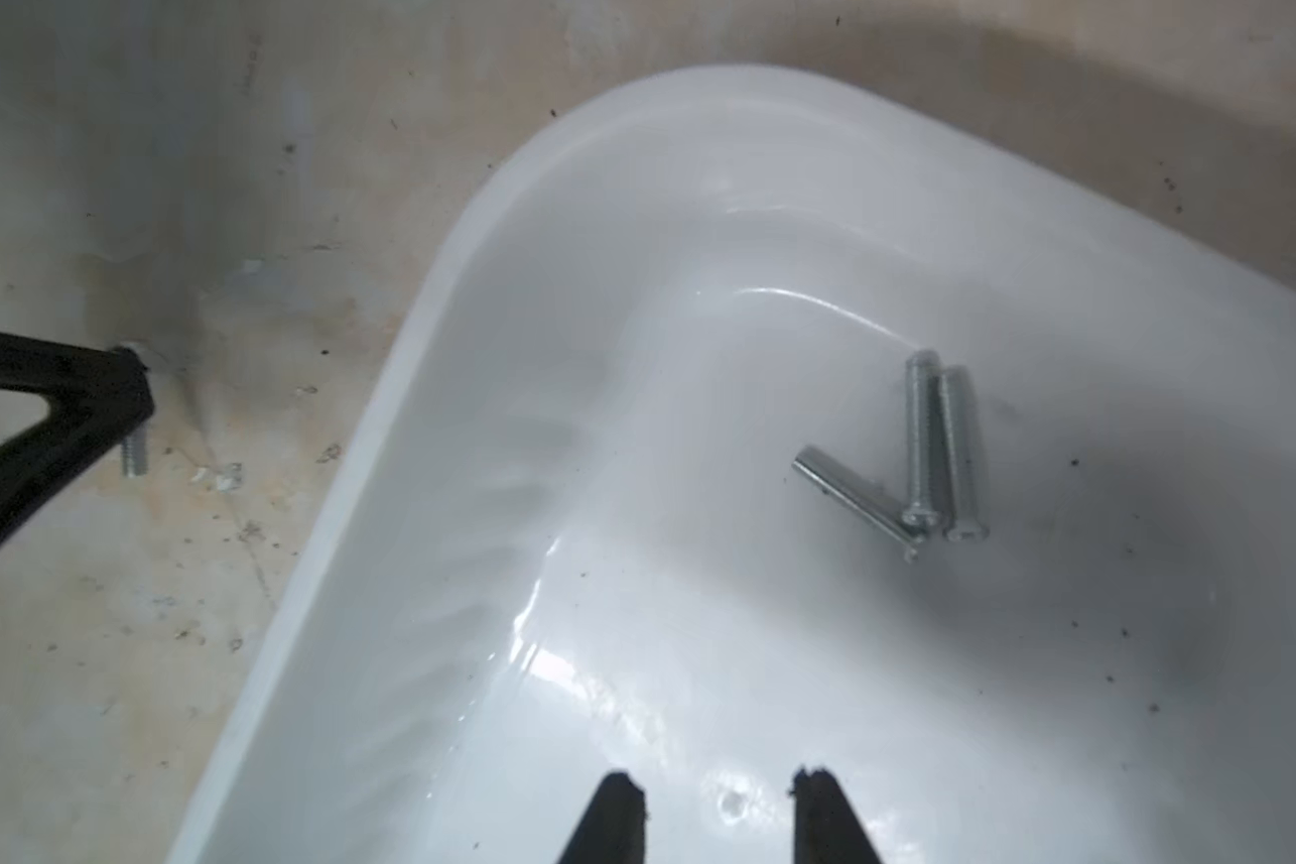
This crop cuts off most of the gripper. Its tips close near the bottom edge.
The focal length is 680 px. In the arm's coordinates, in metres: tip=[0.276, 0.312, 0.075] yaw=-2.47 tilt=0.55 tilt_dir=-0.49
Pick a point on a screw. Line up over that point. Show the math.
Screw: pixel (953, 390)
Spot straight below the gripper: (743, 679)
Error right in the picture ≈ 0.045 m
Error up in the picture ≈ 0.061 m
Picture right, in the arm's axes = (cos(yaw), sin(yaw)) = (cos(-2.47), sin(-2.47)) = (-0.783, -0.622)
Picture up, in the arm's axes = (-sin(yaw), cos(yaw)) = (0.622, -0.783)
Move = error right × picture right + error up × picture up = 0.045 × (-0.783, -0.622) + 0.061 × (0.622, -0.783) = (0.003, -0.076) m
Goal = tip + move = (0.276, 0.312) + (0.003, -0.076) = (0.279, 0.236) m
Length of the move = √(0.003² + (-0.076)²) = 0.076 m
Already lined up (within 0.02 m)? 0.076 ≥ 0.02, so no
